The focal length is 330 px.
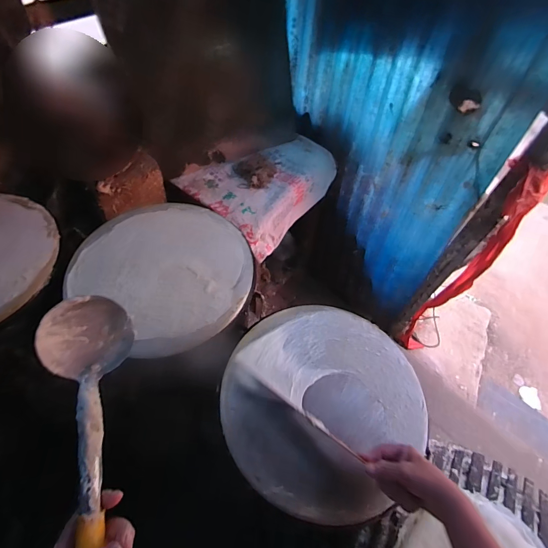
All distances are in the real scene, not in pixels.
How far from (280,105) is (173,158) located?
0.40 m

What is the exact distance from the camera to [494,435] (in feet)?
4.42

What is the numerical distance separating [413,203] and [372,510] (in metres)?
0.81

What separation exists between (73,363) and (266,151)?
0.94 m

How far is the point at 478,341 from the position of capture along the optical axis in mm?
1876

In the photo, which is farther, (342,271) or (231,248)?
(342,271)

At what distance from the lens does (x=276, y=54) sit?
1.03 metres

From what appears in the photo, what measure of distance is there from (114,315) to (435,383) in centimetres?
151.3

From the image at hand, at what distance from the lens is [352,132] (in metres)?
1.07

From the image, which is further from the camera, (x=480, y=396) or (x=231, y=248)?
(x=480, y=396)

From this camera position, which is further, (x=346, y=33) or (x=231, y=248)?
(x=346, y=33)

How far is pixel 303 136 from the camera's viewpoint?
1.19 m

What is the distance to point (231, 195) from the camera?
3.358 ft

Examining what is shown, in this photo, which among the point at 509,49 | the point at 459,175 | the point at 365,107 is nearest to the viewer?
the point at 509,49

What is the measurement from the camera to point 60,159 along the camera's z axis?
0.99m

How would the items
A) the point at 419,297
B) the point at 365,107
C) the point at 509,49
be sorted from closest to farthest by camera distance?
the point at 509,49, the point at 365,107, the point at 419,297

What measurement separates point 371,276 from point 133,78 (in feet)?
3.54

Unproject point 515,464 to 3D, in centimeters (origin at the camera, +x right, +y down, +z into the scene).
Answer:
(92.7, 73.2, 128.8)

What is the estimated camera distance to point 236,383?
2.008ft

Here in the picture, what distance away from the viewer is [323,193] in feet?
3.86

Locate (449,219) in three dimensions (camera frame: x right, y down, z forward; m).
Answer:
(0.515, -0.159, 0.984)

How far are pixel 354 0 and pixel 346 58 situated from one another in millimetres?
131

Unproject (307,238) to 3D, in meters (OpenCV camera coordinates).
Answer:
(0.161, -0.168, 1.588)
